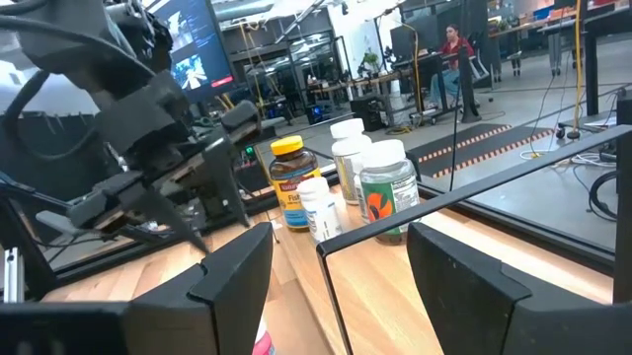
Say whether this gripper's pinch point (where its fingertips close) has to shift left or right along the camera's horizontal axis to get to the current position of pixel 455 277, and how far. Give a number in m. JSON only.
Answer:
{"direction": "right", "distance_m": 0.024}

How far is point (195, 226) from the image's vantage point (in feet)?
2.314

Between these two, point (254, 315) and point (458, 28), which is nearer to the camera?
point (254, 315)

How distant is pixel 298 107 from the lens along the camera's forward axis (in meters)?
4.891

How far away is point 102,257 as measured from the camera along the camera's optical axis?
0.708 m

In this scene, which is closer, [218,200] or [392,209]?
[392,209]

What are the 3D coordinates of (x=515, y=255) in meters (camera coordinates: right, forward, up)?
(0.231, 0.362, -0.089)

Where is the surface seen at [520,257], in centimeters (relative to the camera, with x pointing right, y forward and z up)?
(23.2, 35.7, -9.0)

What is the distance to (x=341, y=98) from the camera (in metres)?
4.829

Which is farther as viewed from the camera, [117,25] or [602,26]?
[602,26]

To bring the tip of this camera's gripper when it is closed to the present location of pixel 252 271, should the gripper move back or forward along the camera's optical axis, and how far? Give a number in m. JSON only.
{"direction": "back", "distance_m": 0.029}

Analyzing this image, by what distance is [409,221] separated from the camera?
6.35 inches

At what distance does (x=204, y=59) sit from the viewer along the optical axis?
105.4 cm

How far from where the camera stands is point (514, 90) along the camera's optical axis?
4580 millimetres

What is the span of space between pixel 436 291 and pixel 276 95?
4948 mm

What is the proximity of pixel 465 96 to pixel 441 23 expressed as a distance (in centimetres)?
88.1

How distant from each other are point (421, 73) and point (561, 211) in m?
2.662

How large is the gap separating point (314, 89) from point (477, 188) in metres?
4.840

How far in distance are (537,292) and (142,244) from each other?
0.798 m

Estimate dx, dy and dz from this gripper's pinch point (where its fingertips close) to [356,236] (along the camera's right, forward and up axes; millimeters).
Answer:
(10, 47, -10)

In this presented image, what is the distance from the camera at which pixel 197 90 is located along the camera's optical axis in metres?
1.123

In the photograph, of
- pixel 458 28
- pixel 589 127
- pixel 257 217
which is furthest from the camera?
pixel 458 28

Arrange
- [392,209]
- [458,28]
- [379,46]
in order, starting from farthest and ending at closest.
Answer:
1. [379,46]
2. [458,28]
3. [392,209]

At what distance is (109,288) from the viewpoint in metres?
0.594

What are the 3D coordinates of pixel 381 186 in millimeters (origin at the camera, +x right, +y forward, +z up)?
(77, 365, -10)

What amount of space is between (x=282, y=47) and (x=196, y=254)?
4533 millimetres

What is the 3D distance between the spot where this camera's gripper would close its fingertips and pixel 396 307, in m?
0.226
